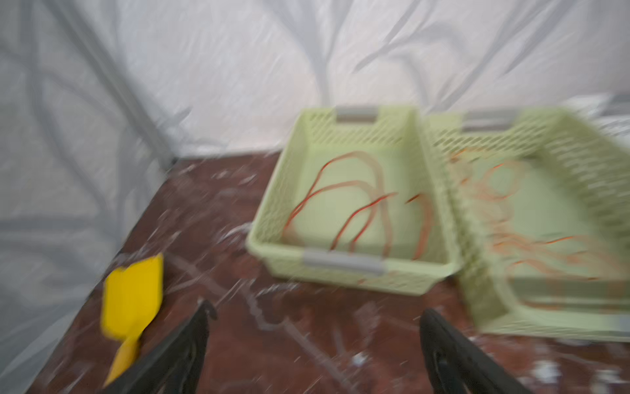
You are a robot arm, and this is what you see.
the pale green perforated plastic basket @ (x=331, y=132) ↔ the marble @ (x=311, y=338) distance: 13.0 inches
the pale green perforated plastic basket @ (x=331, y=132) distance from viewpoint: 17.3 inches
the pale green perforated plastic basket @ (x=331, y=132) est. width: 8.5 inches
nearer to lens (the yellow spatula / the marble): the marble
